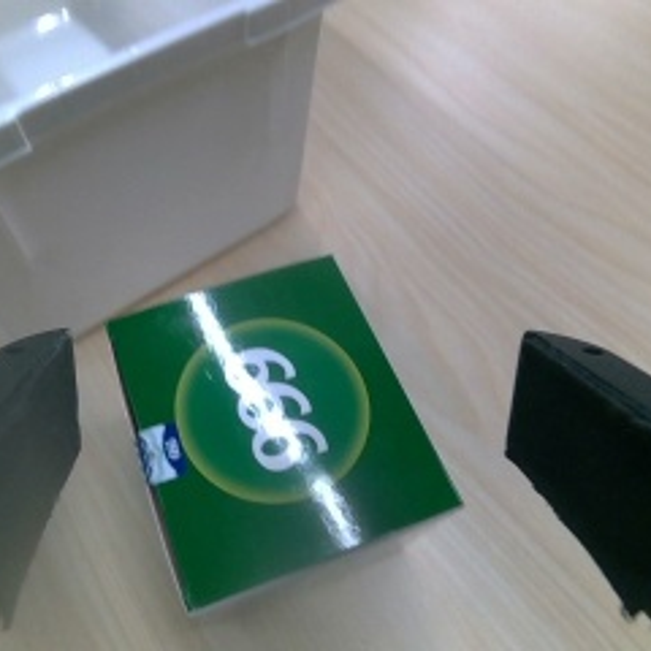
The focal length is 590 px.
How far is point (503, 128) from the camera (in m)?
0.318
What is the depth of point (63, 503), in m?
0.229
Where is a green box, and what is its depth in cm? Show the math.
Position in the image: (291, 465)
Edge pixels: (218, 288), (324, 558)
Apparent size = sqrt((324 - 218)^2 + (558 - 288)^2) = 290 px
Physical size ≈ 8.3 cm
Depth = focal length * physical size / apparent size = 590 * 8.3 / 290 = 16.9 cm
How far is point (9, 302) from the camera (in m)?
0.210
